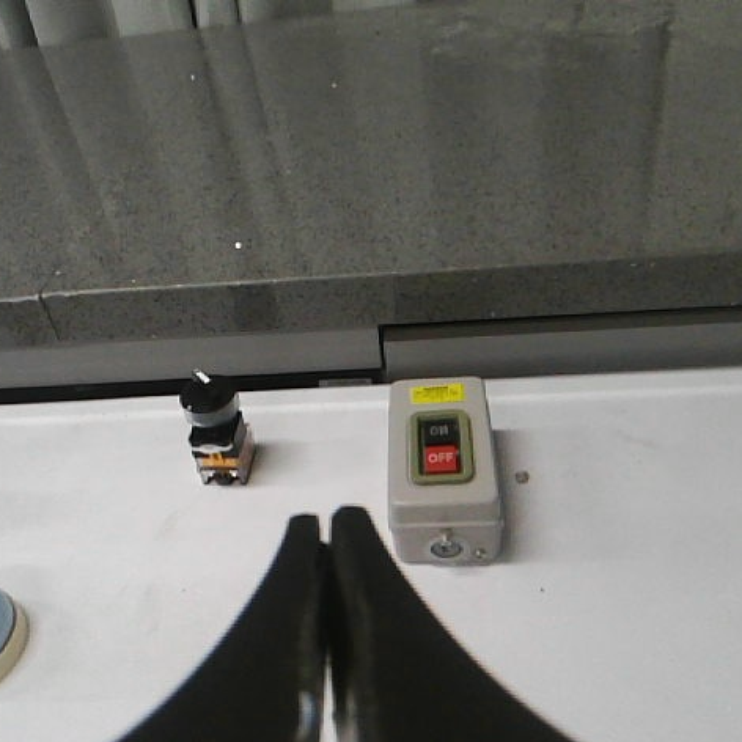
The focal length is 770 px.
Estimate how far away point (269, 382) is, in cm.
56.9
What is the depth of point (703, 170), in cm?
54.3
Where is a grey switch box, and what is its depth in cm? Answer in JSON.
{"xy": [445, 517], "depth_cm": 40.1}
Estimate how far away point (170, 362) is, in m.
0.56
